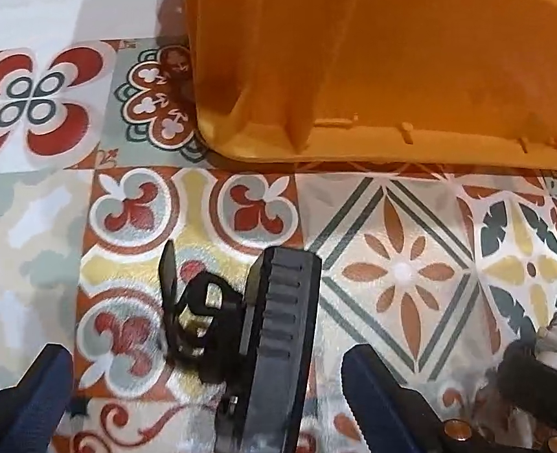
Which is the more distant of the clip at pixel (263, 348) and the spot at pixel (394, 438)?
clip at pixel (263, 348)
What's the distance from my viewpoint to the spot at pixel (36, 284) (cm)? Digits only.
13.7
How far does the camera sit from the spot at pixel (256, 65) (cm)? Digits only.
14.3
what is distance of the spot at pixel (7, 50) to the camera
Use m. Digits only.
0.193
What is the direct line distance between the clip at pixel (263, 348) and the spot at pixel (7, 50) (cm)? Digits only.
23.6
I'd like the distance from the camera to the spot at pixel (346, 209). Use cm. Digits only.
18.2
